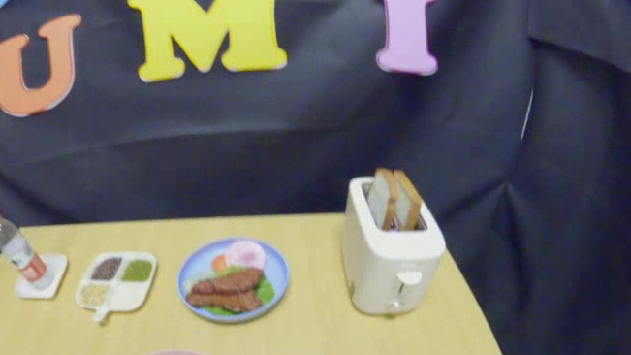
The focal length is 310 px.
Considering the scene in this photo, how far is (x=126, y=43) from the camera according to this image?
0.571 metres

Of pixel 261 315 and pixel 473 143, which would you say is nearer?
pixel 261 315

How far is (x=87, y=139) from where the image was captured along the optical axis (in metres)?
0.656

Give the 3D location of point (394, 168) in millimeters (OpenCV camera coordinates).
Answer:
(226, -37, 875)

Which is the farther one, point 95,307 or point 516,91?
point 516,91

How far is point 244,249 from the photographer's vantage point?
0.590 m

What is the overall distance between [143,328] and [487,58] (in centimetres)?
108.5

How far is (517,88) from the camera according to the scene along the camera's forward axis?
77.1 cm

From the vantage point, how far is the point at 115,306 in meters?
0.426

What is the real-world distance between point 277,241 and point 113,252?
1.199ft

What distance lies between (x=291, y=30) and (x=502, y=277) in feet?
3.478

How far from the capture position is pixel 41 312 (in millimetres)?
383

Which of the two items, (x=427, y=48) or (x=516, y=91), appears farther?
(x=516, y=91)

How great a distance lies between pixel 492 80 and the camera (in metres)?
0.757

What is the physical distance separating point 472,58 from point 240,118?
2.138 ft

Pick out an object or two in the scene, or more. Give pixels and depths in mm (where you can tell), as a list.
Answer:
- blue plate (234, 278): 497 mm
- white toaster (392, 257): 411 mm
- white divided dish (118, 278): 483 mm
- white square coaster (27, 291): 408 mm
- small clear bottle (13, 244)
- black cloth wall (249, 136): 758 mm

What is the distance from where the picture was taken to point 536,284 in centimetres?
73.3

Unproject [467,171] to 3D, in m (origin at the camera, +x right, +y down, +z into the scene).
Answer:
(0.480, -0.046, 0.909)
